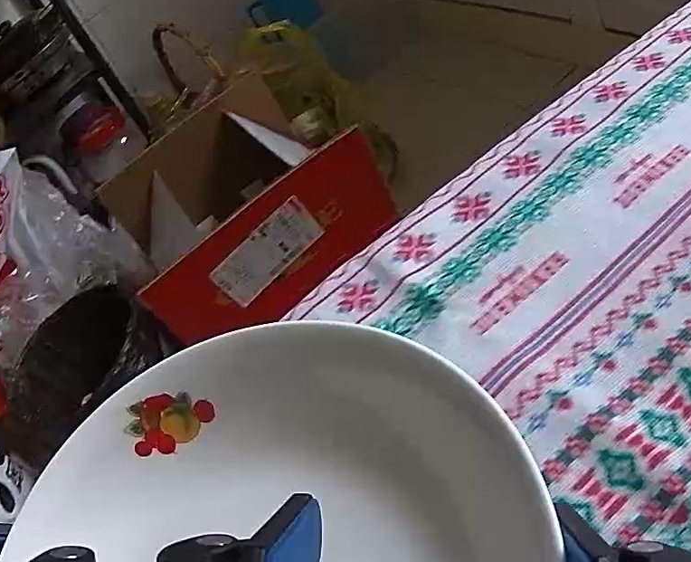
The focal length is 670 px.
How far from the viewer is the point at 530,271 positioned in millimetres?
225

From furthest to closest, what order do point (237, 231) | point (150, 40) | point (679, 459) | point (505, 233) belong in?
point (150, 40) > point (237, 231) > point (505, 233) > point (679, 459)

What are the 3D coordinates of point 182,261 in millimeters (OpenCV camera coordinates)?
(-175, -22, 708)

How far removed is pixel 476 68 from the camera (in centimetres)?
137.8

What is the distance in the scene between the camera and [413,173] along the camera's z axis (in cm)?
122.9

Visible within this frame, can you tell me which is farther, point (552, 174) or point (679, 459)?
point (552, 174)

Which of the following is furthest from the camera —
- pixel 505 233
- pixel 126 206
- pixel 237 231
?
pixel 126 206

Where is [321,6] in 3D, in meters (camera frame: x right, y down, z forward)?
(-0.071, -0.666, 1.546)

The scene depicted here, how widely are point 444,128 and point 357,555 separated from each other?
1.198m

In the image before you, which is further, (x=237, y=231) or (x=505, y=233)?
(x=237, y=231)

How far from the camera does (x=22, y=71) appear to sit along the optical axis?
1.263 metres

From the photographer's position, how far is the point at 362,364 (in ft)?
0.544

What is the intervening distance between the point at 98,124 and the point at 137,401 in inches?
51.06

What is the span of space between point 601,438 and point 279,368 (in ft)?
0.300

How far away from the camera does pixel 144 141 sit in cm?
133.4

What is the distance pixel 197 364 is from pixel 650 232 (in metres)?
0.154

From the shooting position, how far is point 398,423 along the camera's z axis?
0.158 m

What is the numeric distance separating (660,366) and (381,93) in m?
1.354

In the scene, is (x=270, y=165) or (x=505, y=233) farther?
(x=270, y=165)

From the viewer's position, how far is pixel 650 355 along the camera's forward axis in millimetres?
185

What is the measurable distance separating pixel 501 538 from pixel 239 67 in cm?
118.8

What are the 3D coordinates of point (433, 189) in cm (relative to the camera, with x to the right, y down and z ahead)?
(15.2, -16.2, 117.5)

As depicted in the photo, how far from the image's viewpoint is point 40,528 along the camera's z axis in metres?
0.172
